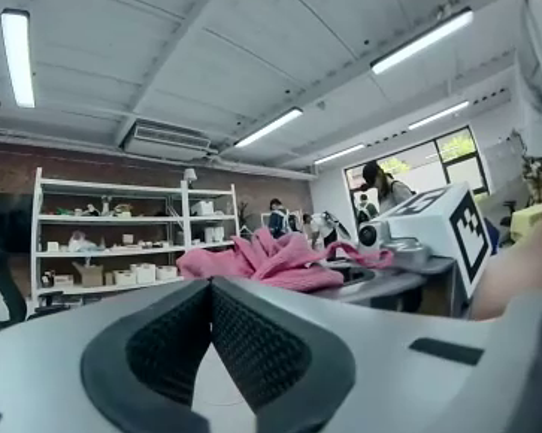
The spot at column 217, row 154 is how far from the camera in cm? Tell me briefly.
Roughly 415 centimetres from the viewpoint.

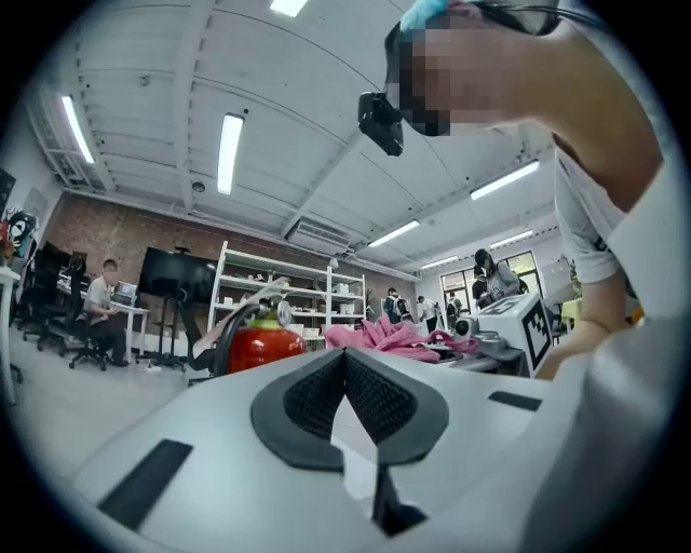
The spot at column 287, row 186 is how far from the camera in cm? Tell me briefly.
Roughly 245 centimetres from the viewpoint.

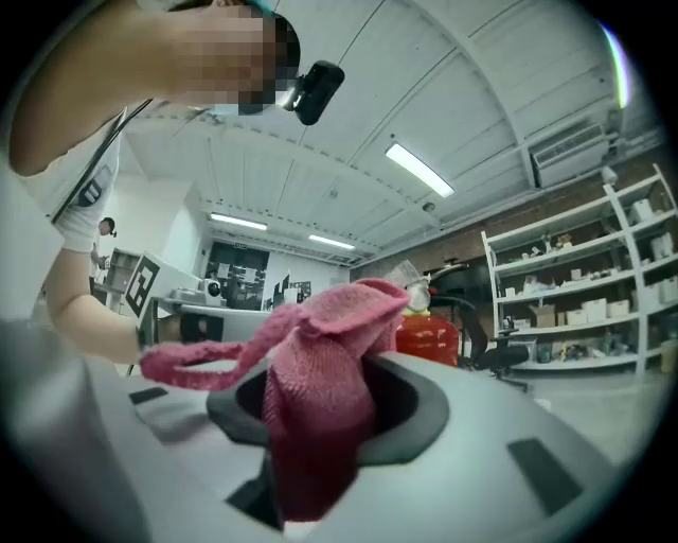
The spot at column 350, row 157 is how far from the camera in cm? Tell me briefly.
Roughly 203 centimetres from the viewpoint.

